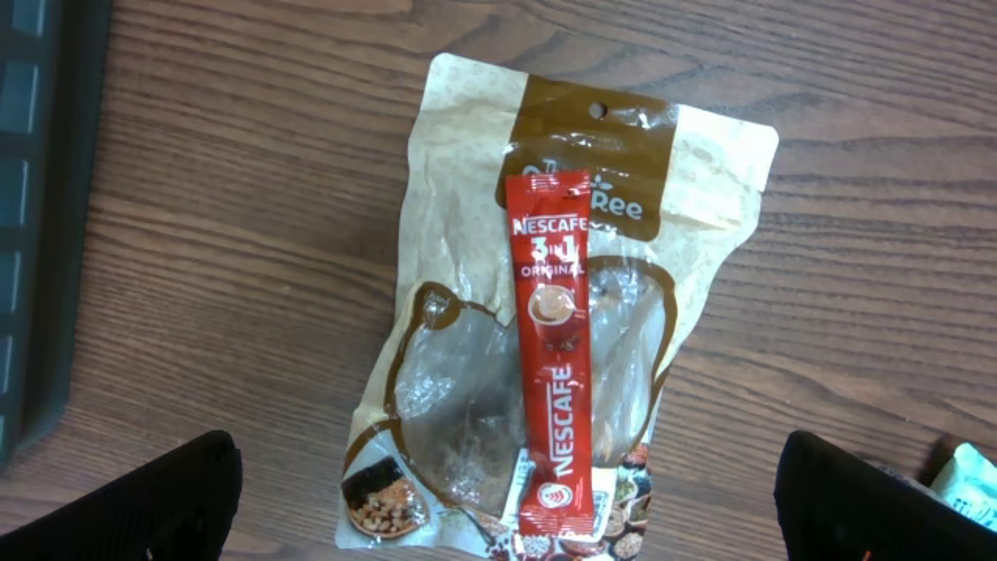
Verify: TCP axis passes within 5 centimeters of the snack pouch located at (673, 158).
nope
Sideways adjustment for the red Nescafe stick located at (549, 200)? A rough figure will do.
right by 2 centimeters
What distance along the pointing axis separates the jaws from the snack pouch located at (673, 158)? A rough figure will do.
15 centimeters
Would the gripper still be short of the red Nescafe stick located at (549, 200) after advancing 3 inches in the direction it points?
yep
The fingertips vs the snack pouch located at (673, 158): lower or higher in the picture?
lower
